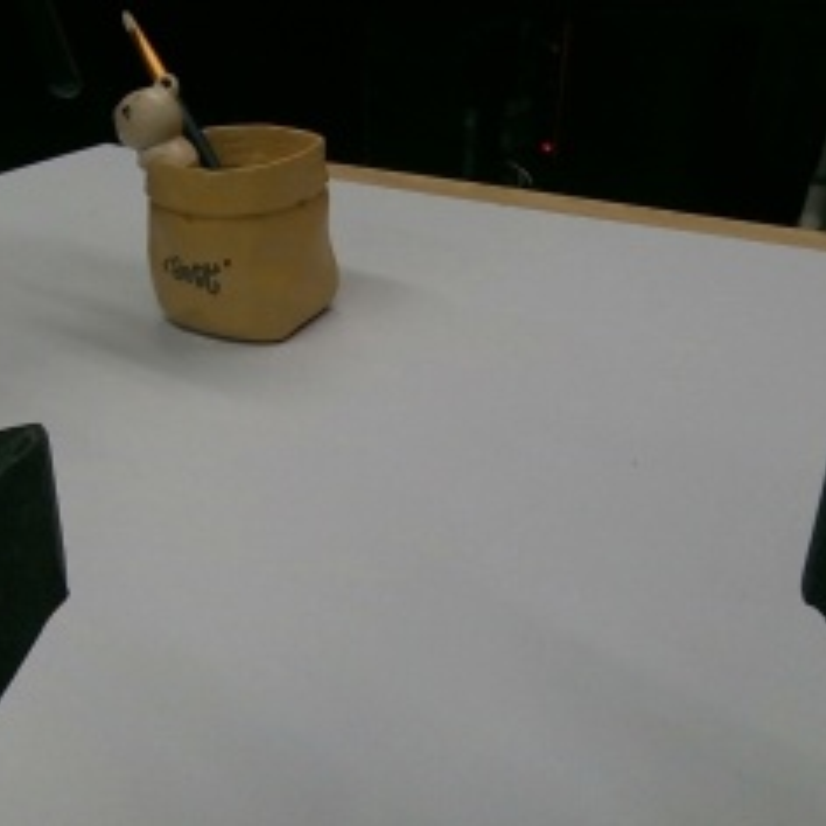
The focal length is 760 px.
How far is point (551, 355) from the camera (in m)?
0.308
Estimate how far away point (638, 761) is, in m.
0.157
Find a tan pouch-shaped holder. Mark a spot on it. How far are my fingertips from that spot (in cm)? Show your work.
Where the fingertips would meet: pixel (422, 464), depth ~ 11.2 cm
Tan pouch-shaped holder: pixel (243, 267), depth ~ 31.2 cm
Ahead = object depth - fingertip depth = 31.2 - 11.2 = 20.0 cm
Right of the fingertips ~ -5.8 cm
Down from the fingertips ~ -6.9 cm
Distance = sqrt(ahead**2 + right**2 + down**2) = sqrt(20.0**2 + (-5.8)**2 + (-6.9)**2) = 21.9 cm
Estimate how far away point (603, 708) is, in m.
0.168
